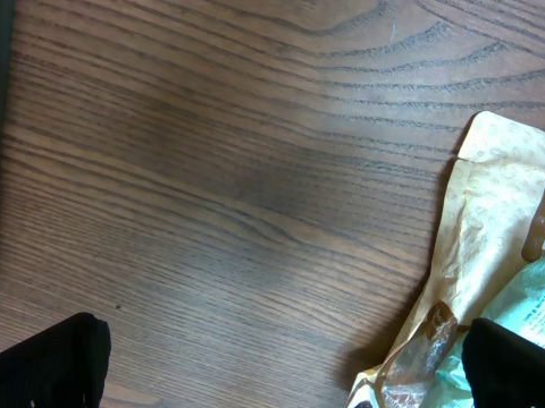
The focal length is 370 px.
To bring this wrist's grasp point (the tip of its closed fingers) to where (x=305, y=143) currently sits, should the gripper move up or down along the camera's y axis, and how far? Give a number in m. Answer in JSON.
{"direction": "up", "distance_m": 0.067}

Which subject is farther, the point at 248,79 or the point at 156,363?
the point at 156,363

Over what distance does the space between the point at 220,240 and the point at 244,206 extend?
0.026 metres

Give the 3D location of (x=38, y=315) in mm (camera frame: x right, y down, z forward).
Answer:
(-157, 75, 248)

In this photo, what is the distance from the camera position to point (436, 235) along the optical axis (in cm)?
21.2

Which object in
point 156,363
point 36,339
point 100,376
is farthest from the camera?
point 156,363

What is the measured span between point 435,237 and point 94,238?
8.07 inches

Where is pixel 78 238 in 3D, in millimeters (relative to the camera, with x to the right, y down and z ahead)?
(-120, 21, 229)

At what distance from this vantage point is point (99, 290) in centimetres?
23.9

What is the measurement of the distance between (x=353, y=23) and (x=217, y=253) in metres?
0.148

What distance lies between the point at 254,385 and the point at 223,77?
0.661ft

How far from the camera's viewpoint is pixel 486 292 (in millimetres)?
186

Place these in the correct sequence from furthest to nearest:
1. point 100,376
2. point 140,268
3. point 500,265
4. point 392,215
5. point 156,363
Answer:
point 156,363 → point 140,268 → point 392,215 → point 500,265 → point 100,376

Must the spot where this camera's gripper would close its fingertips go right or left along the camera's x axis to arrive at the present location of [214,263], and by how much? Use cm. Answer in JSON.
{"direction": "left", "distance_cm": 3.7}

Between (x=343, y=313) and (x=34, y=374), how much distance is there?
0.187m

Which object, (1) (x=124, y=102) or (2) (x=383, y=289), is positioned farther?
(2) (x=383, y=289)

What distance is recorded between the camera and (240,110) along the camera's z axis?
19.9cm

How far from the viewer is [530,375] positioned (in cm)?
6.9

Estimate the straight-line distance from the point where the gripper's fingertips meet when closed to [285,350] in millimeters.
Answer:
161

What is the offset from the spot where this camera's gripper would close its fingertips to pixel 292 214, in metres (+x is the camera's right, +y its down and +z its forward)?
(0.010, -0.028, 0.120)

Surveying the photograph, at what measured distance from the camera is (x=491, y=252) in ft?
0.609

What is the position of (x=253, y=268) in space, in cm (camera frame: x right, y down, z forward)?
(-1.1, 3.9, 22.7)

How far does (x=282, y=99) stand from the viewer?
0.643ft

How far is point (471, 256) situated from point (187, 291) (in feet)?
0.546

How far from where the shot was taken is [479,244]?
0.615ft

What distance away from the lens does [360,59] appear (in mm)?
187
